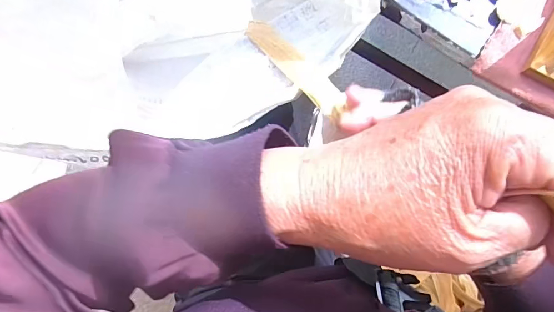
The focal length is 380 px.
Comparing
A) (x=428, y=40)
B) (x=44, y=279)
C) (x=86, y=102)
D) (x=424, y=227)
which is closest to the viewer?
(x=424, y=227)

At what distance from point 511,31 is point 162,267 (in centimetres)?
45.8

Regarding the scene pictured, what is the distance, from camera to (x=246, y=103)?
36.0 centimetres

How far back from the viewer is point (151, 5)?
2.787ft

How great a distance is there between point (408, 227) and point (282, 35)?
0.973 feet

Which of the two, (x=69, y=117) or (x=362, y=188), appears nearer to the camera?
(x=362, y=188)

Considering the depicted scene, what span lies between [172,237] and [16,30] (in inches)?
13.67

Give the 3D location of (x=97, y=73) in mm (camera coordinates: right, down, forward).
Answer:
(-243, -113, 513)

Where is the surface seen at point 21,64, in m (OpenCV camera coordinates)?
(-0.273, -0.098, 0.405)

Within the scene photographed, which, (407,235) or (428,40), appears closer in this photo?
(407,235)

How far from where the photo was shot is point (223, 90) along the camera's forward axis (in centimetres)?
36.6

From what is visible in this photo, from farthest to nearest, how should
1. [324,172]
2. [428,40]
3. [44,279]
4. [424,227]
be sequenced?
[428,40], [44,279], [324,172], [424,227]

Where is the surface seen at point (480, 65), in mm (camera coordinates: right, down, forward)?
(233, -104, 434)

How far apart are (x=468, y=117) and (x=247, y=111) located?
24.8cm

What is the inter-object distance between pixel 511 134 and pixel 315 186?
71mm

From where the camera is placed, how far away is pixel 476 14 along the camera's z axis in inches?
17.59

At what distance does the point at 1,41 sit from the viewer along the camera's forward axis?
0.374 metres

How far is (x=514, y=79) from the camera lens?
1.400ft

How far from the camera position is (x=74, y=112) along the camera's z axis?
49.1cm

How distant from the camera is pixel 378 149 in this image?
0.148m

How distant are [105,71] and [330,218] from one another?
0.483m

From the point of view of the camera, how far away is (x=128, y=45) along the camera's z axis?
0.852 m

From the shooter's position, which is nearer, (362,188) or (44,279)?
(362,188)
